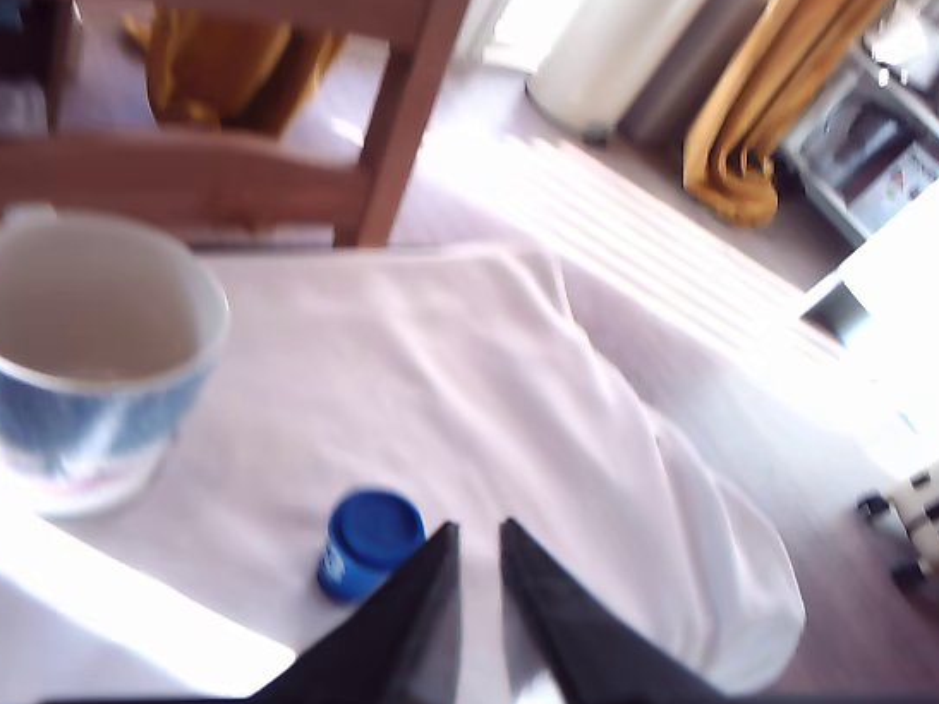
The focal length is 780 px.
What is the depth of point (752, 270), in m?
2.30
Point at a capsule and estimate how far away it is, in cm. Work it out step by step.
Location: (368, 543)
Endpoints: (319, 585), (405, 498)
Span in pixels = sqrt((405 - 319)^2 + (585 - 498)^2) = 122 px
True span: about 4.6 cm
Distance = focal length * true span / span in pixels = 780 * 4.6 / 122 = 29.4 cm
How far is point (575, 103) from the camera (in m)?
2.50
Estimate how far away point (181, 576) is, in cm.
27.9
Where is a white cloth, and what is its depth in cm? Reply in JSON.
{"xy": [459, 399], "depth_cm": 40.9}
